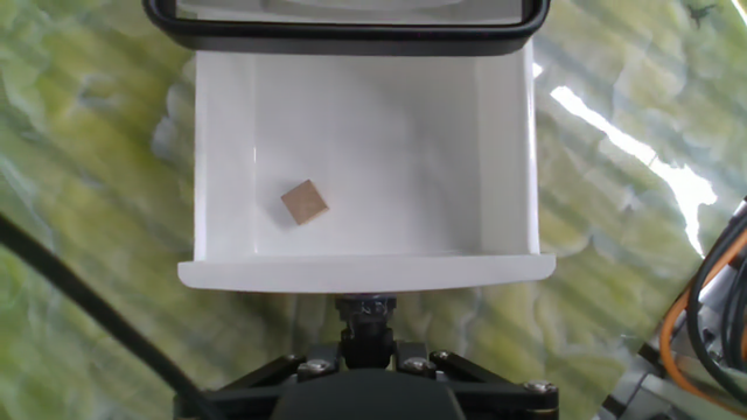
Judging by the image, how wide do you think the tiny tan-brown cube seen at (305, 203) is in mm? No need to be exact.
19 mm

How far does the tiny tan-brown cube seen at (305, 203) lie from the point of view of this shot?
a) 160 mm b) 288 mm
b) 288 mm

